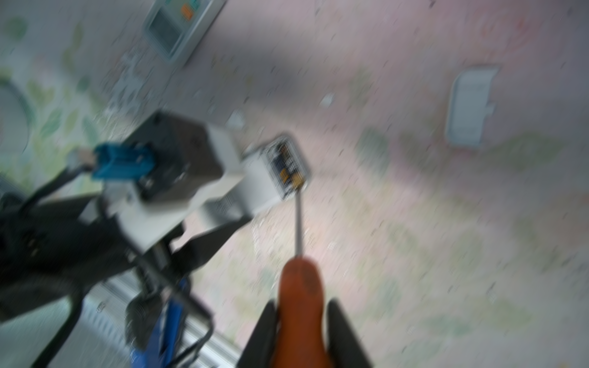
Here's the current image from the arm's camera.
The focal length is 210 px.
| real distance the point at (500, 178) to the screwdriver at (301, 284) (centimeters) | 19.9 |
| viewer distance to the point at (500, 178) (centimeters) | 17.7 |
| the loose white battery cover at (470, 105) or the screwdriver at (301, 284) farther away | loose white battery cover |
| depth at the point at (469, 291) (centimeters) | 19.6 |
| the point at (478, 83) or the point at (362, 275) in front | point at (478, 83) |
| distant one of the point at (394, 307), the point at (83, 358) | point at (83, 358) |
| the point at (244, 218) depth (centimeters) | 21.2 |
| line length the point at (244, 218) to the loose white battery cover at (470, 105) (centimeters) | 22.2 |
